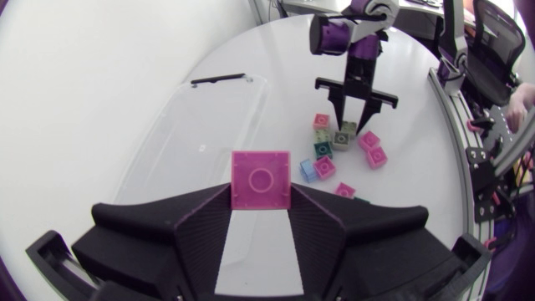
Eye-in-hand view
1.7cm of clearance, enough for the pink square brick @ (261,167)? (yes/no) no
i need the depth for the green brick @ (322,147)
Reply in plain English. About 34.5cm from the camera.
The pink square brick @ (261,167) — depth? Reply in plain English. The depth is 9.7cm.
